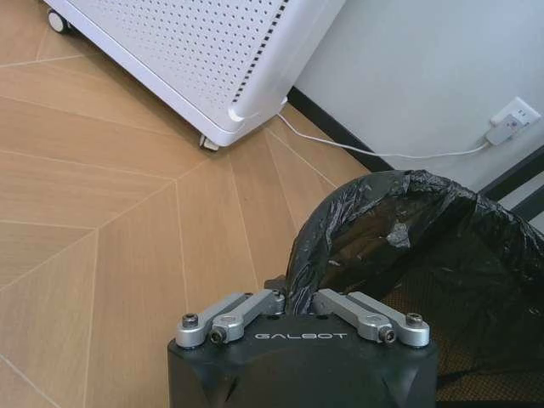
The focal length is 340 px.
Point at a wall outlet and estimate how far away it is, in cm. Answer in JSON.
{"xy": [516, 115], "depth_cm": 91.0}
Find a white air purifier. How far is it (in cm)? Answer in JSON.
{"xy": [223, 61], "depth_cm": 64.7}
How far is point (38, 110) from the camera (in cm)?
64.3
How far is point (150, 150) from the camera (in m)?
0.724
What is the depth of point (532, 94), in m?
0.882
